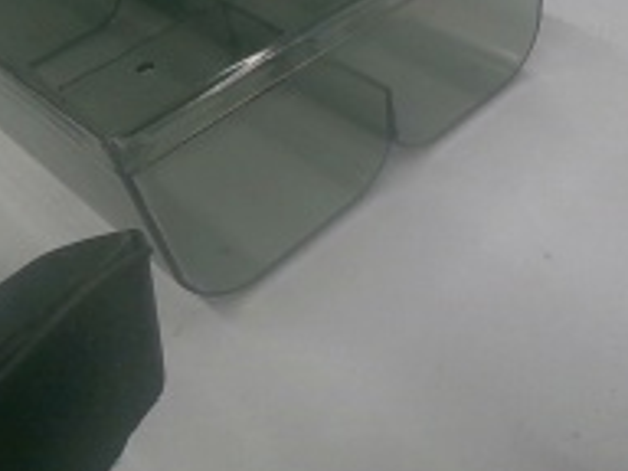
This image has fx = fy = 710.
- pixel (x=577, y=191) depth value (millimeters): 163
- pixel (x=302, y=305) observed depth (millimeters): 154
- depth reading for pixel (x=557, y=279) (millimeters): 146
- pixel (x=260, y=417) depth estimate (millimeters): 138
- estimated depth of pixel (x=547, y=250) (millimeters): 152
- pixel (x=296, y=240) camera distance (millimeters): 166
